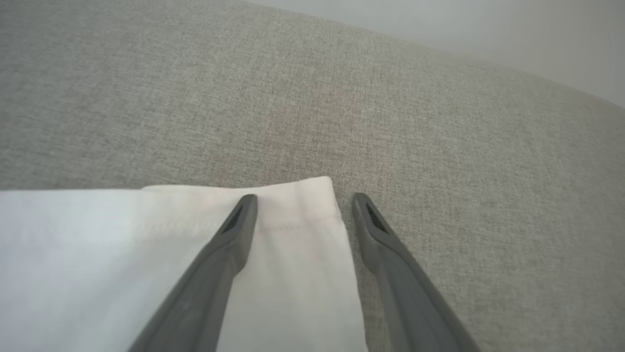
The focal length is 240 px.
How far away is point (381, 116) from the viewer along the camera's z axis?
148 millimetres

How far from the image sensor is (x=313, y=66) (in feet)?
0.51

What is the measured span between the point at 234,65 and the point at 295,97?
0.147ft

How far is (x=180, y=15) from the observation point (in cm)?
16.1

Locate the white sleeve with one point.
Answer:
(147, 244)

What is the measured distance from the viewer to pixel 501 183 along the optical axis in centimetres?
13.8

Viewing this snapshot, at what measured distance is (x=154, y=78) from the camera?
0.14m

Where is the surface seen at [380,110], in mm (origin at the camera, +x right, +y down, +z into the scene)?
(42, -52, 149)

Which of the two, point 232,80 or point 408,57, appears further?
point 408,57

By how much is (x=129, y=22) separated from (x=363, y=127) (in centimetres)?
17.2

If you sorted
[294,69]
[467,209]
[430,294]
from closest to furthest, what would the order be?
[430,294] → [467,209] → [294,69]

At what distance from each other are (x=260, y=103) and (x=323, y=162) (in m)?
0.05

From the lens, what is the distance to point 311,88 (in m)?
0.15

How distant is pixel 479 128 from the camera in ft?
0.50

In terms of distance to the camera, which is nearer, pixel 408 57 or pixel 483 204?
pixel 483 204

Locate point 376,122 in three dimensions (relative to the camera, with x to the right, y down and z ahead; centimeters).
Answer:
(3.8, -4.4, 14.5)

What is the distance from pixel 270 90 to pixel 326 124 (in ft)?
0.13

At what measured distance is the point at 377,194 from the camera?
127 mm
